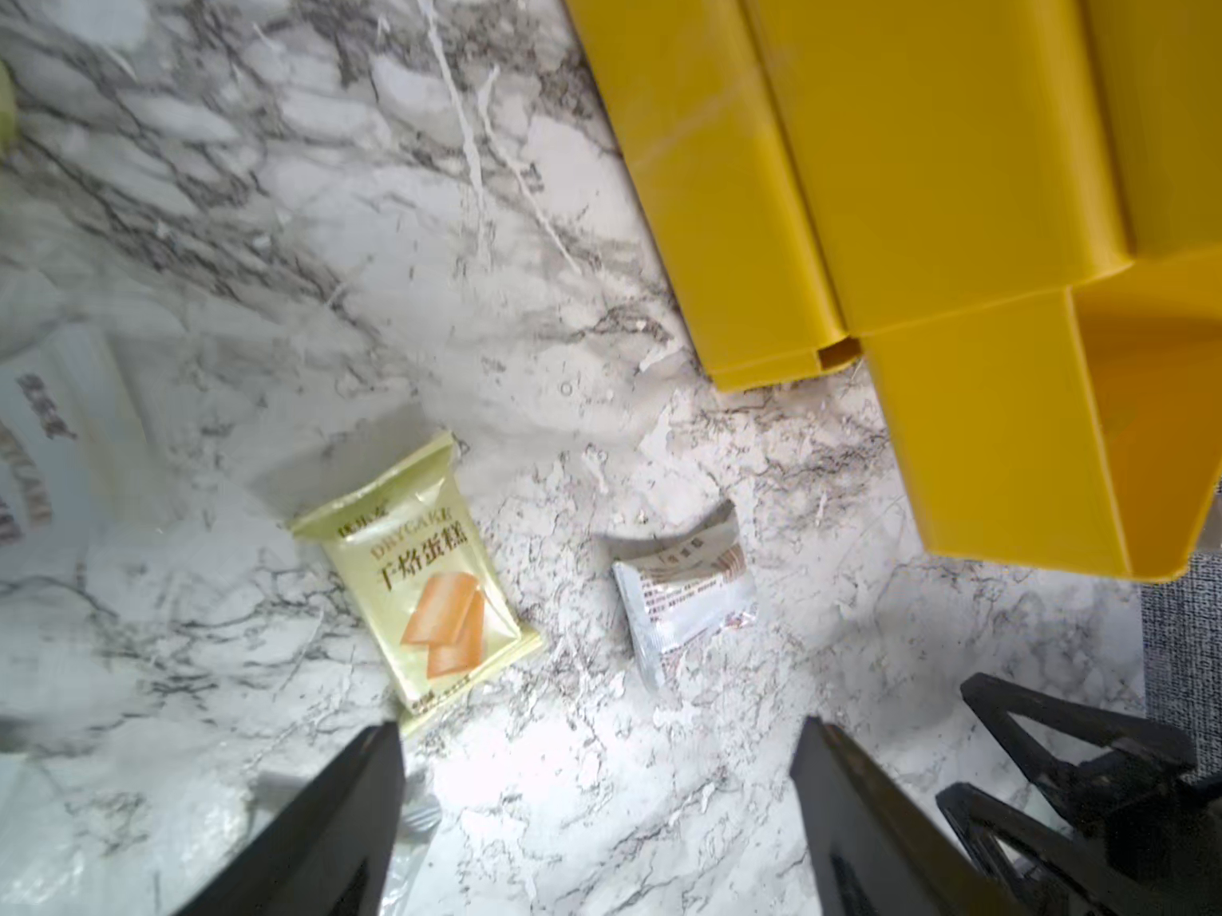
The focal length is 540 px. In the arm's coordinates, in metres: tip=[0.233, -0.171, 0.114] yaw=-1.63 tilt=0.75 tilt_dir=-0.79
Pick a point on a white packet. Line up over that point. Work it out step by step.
White packet: at (684, 598)
Where the gripper would land: (443, 630)
Offset right in the image ~ 0.092 m
Offset up in the image ~ 0.001 m
Image right, in the arm's axes = (cos(yaw), sin(yaw)) = (cos(-1.63), sin(-1.63)) = (-0.059, -0.998)
Image up, in the arm's axes = (-sin(yaw), cos(yaw)) = (0.998, -0.059)
Move = offset right * image right + offset up * image up = 0.092 * (-0.059, -0.998) + 0.001 * (0.998, -0.059) = (-0.004, -0.092) m
Goal = tip + move = (0.233, -0.171) + (-0.004, -0.092) = (0.229, -0.263) m
Distance to move = sqrt((-0.004)**2 + (-0.092)**2) = 0.092 m
Lined up already (within 0.02 m)? 0.092 >= 0.02, so no
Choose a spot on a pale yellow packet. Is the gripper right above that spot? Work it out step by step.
Pale yellow packet: at (429, 598)
Where the gripper would land: (443, 630)
Offset right in the image ~ -0.005 m
Offset up in the image ~ 0.010 m
Image right, in the arm's axes = (cos(yaw), sin(yaw)) = (cos(-1.63), sin(-1.63)) = (-0.059, -0.998)
Image up, in the arm's axes = (-sin(yaw), cos(yaw)) = (0.998, -0.059)
Move = offset right * image right + offset up * image up = -0.005 * (-0.059, -0.998) + 0.010 * (0.998, -0.059) = (0.010, 0.004) m
Goal = tip + move = (0.233, -0.171) + (0.010, 0.004) = (0.243, -0.167) m
Distance to move = sqrt(0.010**2 + 0.004**2) = 0.011 m
Lined up (within 0.02 m)? 0.011 < 0.02, so yes
